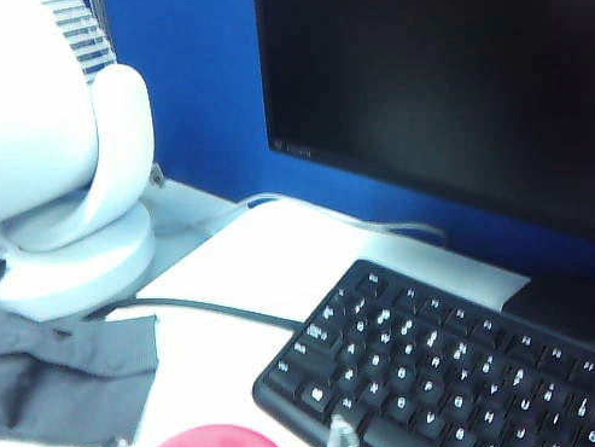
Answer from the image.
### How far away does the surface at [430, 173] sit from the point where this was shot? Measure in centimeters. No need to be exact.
Approximately 35 centimeters.

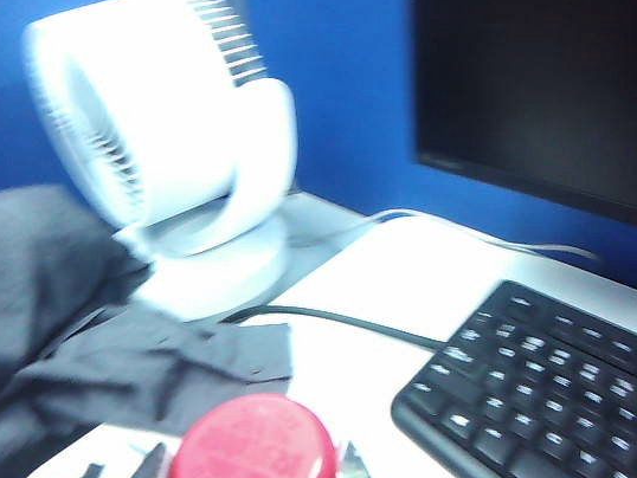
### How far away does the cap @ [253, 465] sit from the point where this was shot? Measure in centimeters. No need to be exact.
Approximately 9 centimeters.

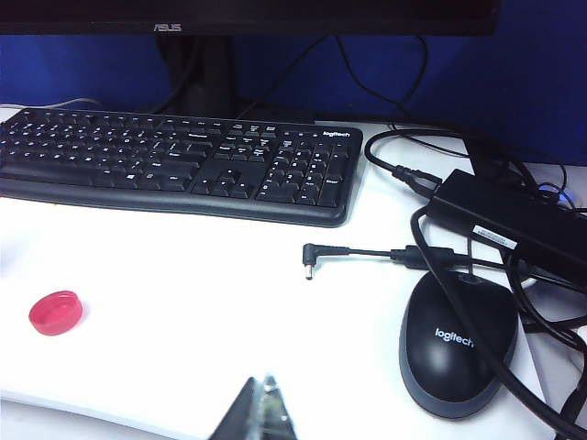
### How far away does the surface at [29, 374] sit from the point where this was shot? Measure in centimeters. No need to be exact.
Approximately 26 centimeters.

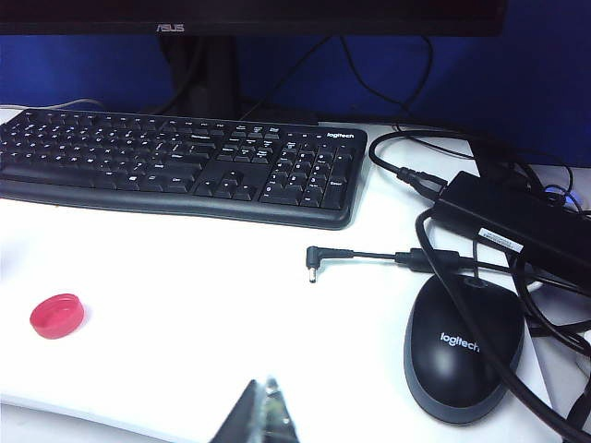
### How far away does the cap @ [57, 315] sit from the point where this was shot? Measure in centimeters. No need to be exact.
Approximately 29 centimeters.

